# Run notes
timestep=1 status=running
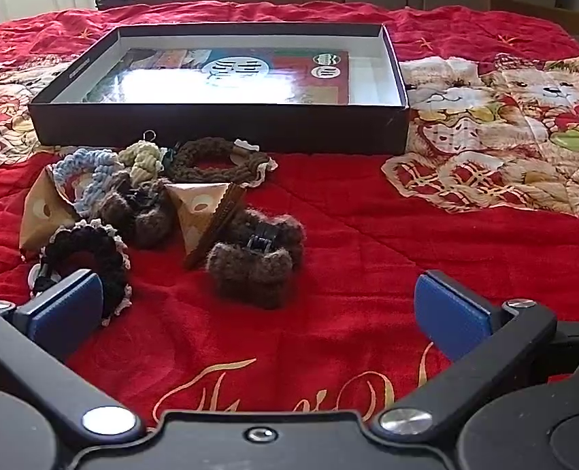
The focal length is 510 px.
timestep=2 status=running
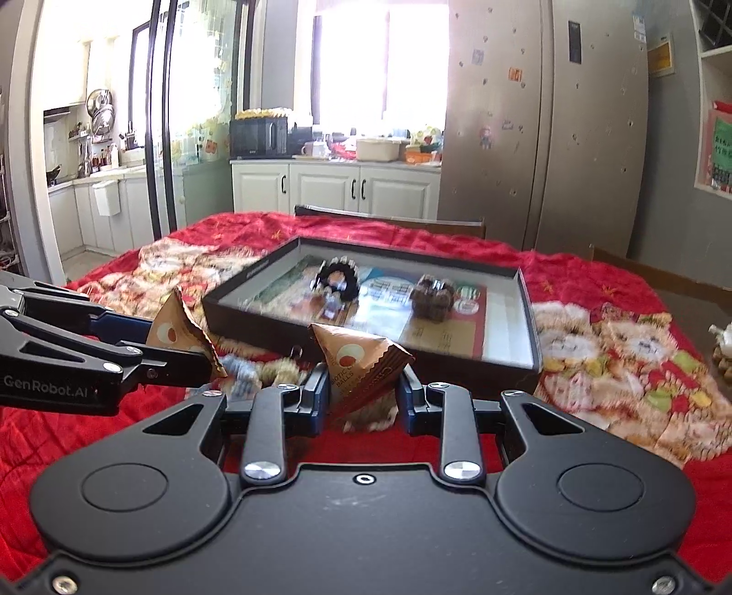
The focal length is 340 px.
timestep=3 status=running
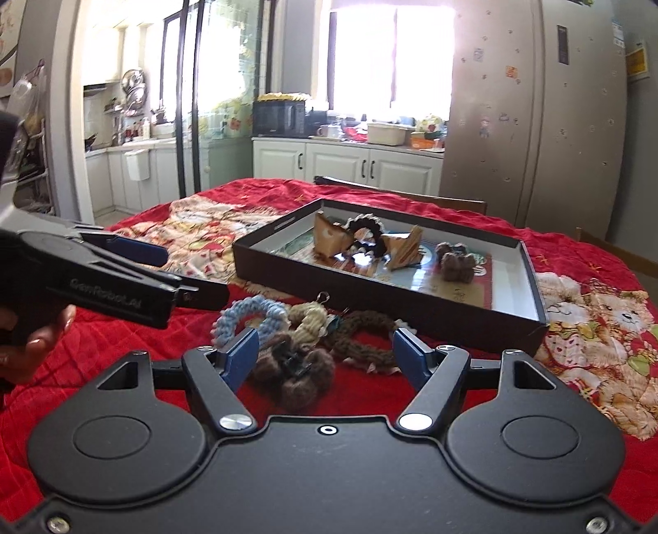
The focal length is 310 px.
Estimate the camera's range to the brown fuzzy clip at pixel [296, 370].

7.3 in

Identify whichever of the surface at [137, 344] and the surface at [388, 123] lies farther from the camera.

The surface at [388, 123]

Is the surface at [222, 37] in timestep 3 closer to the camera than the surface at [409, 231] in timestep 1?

No

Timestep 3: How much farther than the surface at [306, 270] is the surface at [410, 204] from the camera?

12.0 in

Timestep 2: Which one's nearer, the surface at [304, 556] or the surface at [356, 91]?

The surface at [304, 556]

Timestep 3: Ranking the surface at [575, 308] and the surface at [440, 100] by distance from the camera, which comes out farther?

The surface at [440, 100]

